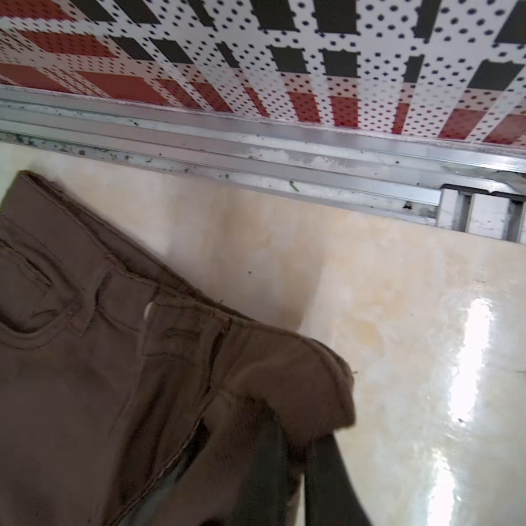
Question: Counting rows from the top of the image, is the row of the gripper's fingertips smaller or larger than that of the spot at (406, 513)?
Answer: smaller

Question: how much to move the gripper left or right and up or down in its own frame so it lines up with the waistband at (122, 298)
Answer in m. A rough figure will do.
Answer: 0.12 m to the left, 0.03 m down

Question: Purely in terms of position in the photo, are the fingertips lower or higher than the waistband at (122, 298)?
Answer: lower

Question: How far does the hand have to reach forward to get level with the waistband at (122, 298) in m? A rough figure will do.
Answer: 0.11 m

